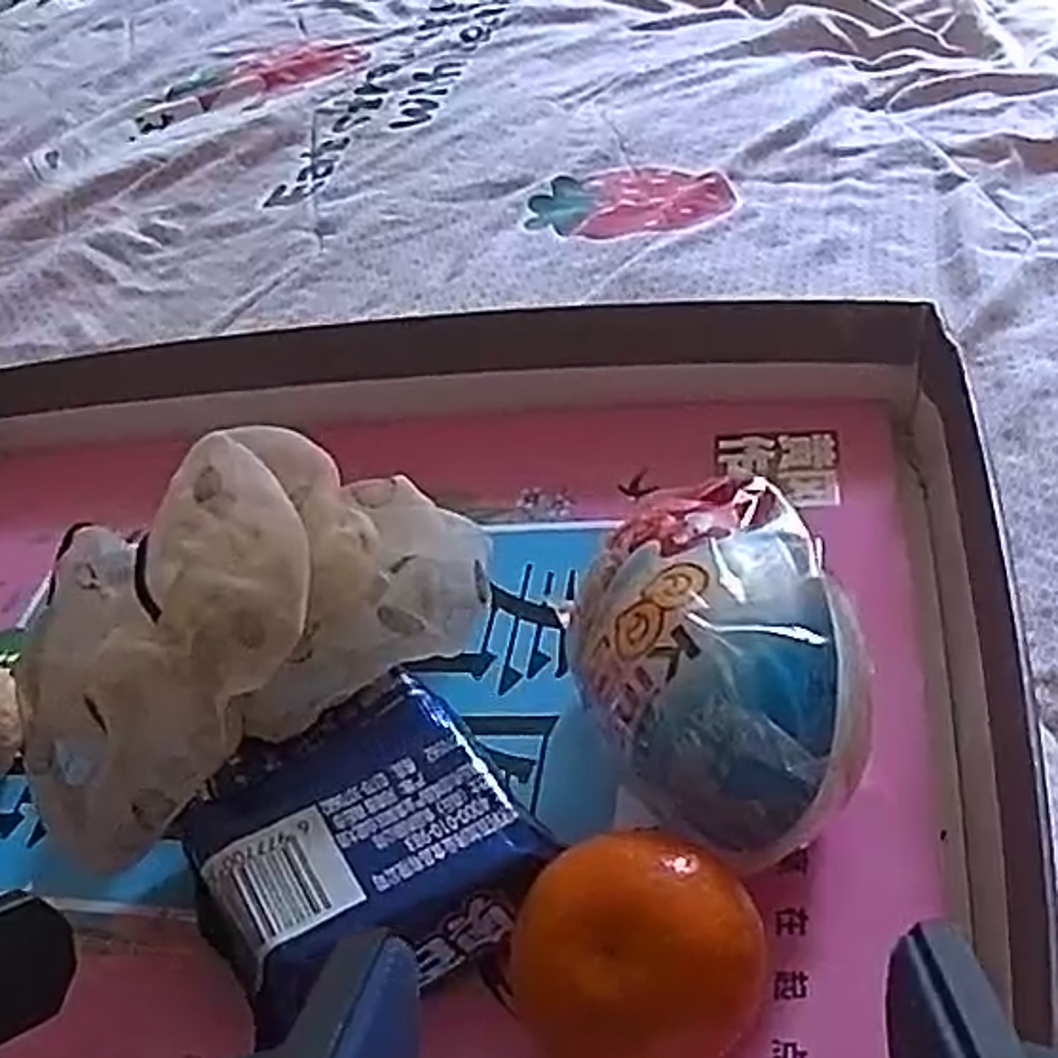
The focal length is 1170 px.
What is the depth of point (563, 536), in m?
0.275
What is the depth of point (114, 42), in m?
0.612
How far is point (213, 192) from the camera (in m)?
0.444
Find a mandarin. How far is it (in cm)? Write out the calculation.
Location: (641, 954)
Opposite edges: (522, 1026), (752, 899)
Span in the image = sqrt((752 - 522)^2 + (1026 - 899)^2) = 263 px
Physical span: about 3.9 cm
Distance = focal length * physical span / span in the image = 1170 * 3.9 / 263 = 17.3 cm
